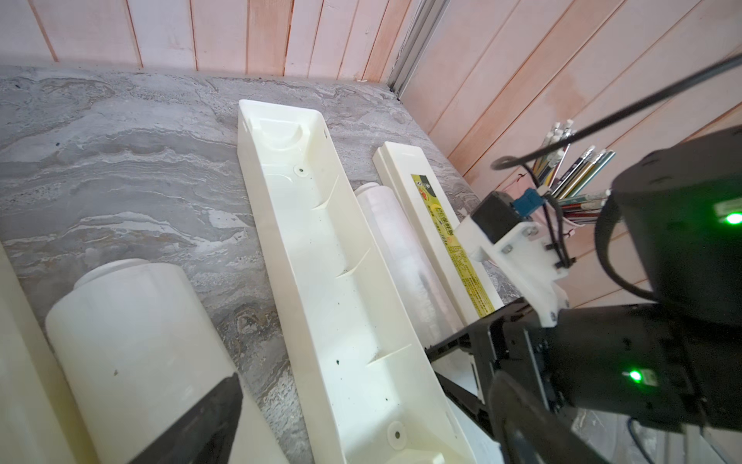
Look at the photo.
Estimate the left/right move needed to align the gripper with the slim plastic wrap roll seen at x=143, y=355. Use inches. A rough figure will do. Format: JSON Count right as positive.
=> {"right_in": -4}
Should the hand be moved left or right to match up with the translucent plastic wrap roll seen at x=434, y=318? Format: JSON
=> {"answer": "right"}
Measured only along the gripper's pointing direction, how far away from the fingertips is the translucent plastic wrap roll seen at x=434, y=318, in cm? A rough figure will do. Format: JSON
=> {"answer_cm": 14}
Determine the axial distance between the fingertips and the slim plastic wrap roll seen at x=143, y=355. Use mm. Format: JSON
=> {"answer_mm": 30}
